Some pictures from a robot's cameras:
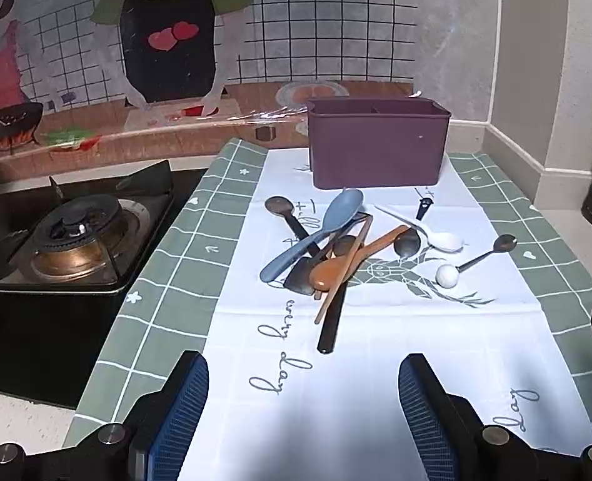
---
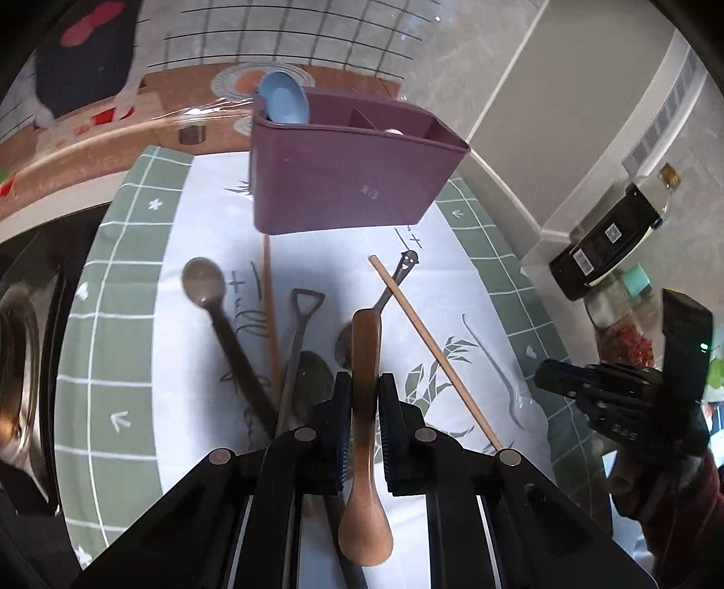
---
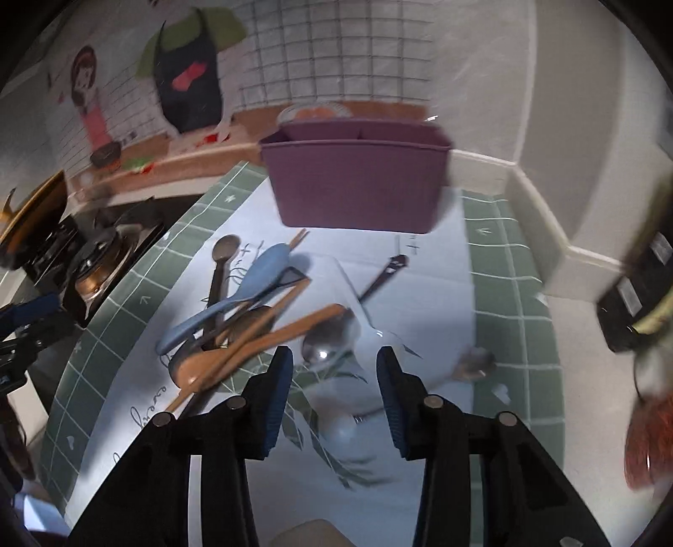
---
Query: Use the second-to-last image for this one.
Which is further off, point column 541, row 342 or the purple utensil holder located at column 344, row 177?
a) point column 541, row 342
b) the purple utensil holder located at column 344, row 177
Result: a)
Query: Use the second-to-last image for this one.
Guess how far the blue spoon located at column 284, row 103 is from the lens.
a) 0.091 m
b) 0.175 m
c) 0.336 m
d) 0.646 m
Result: b)
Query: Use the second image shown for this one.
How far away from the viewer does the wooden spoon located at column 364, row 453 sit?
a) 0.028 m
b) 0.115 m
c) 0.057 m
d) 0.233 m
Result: b)
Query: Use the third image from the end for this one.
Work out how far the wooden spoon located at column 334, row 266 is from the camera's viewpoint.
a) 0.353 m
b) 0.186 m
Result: a)
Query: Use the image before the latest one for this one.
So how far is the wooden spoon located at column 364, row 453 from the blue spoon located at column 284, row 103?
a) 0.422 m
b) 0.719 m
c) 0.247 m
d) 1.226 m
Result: c)
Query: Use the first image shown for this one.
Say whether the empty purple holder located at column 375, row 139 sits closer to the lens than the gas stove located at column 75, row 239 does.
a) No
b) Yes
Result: a)
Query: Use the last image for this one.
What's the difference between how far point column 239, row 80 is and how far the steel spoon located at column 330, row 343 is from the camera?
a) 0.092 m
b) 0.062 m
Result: a)
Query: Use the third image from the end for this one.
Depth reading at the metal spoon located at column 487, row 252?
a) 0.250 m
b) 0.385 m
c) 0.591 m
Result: b)
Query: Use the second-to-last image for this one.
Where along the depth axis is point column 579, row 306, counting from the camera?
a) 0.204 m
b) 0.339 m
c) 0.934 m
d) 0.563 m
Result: b)
